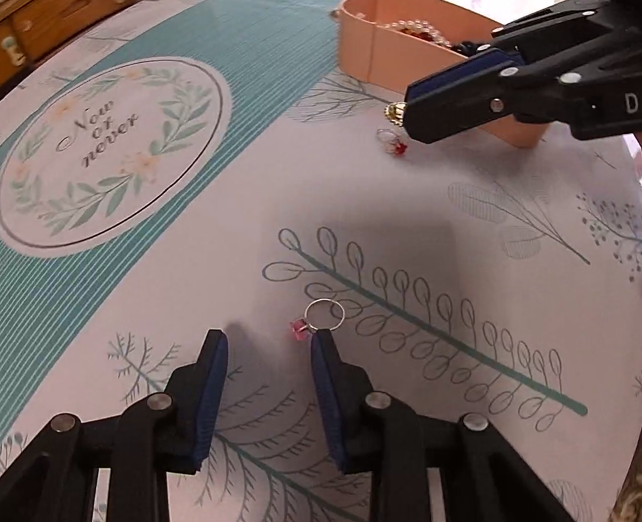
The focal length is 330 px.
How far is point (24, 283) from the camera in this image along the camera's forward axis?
0.13 m

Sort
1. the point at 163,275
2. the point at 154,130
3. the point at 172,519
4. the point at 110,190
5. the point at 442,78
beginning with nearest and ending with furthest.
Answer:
the point at 172,519
the point at 442,78
the point at 163,275
the point at 110,190
the point at 154,130

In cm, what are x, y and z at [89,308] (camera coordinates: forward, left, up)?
(13.0, 11.1, -2.5)

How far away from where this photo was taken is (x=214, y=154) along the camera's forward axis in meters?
0.18

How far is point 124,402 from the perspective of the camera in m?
0.11

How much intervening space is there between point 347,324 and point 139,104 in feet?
0.69

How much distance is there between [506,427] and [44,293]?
241mm

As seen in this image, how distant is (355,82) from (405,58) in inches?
1.74

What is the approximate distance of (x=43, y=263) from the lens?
13.7 centimetres

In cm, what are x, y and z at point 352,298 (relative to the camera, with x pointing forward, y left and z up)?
(14.3, -1.4, -1.6)

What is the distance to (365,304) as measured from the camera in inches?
5.60

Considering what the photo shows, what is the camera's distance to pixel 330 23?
0.26 m

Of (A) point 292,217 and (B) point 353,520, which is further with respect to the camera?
(A) point 292,217

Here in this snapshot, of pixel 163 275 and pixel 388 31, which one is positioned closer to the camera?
pixel 163 275

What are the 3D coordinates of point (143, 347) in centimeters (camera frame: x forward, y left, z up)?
(12.6, 7.6, -3.9)

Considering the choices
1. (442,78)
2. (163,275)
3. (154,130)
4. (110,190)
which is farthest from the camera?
(154,130)

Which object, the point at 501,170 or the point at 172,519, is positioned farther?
the point at 501,170

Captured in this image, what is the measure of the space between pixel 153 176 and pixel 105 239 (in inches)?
1.81

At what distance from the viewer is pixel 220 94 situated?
0.20 meters

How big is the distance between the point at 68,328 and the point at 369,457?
14.6 centimetres

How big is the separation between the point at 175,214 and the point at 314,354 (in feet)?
0.33

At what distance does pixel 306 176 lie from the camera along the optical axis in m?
0.17

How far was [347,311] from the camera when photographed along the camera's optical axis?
0.460 feet
